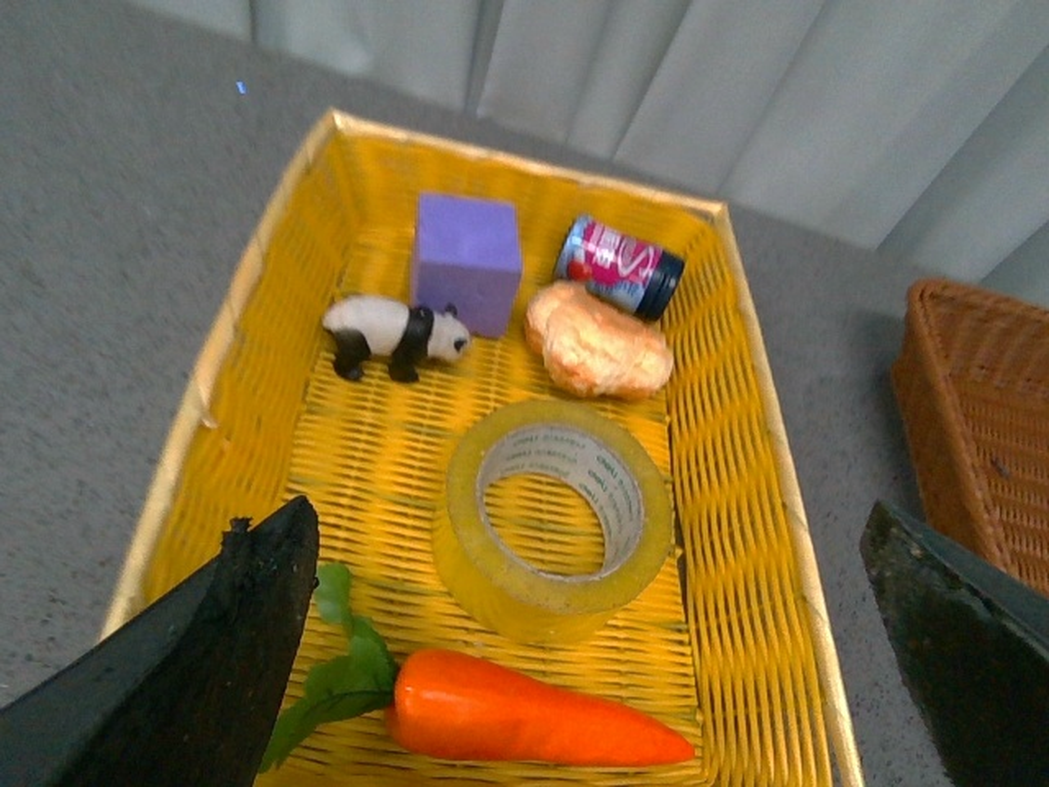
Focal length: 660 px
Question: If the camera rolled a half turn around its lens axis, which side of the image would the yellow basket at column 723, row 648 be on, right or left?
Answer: left

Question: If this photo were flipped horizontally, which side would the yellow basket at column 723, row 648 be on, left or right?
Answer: left

